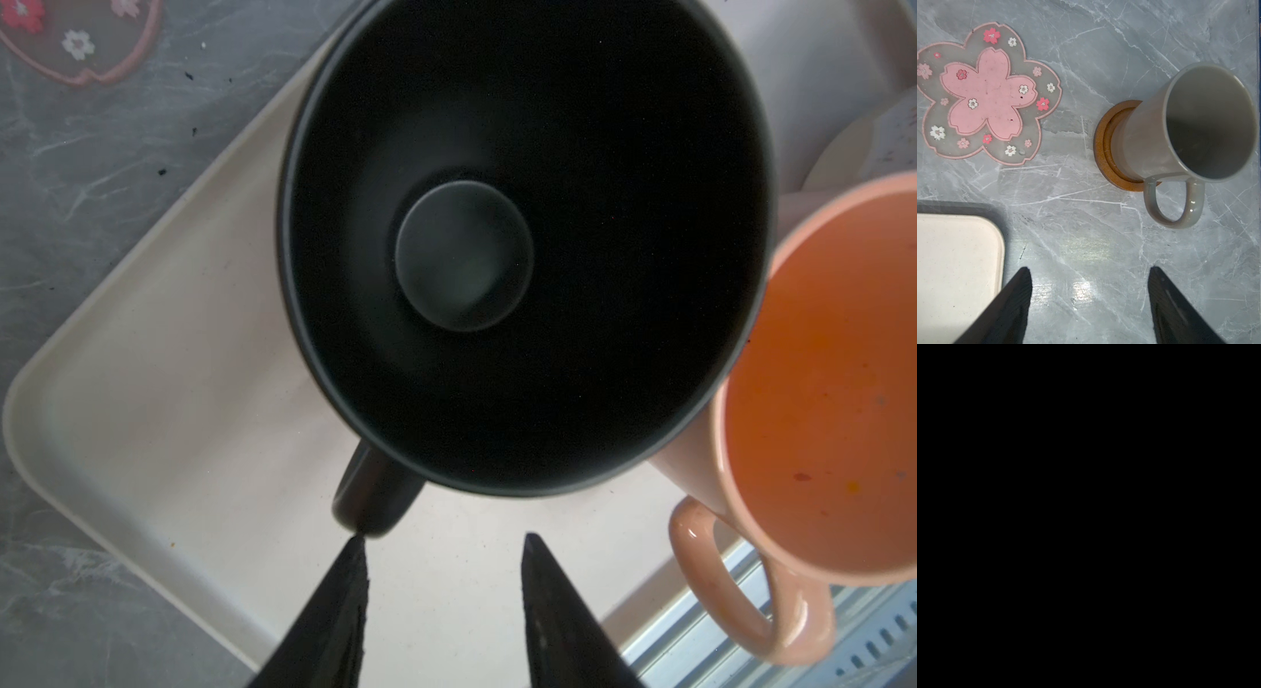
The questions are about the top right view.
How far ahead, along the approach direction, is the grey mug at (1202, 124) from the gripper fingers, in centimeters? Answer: 12.2
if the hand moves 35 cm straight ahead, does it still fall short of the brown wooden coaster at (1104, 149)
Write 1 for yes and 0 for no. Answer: 0
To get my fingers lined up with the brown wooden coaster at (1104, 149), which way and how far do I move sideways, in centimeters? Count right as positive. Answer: +2.1
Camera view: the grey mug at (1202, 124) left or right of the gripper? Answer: right
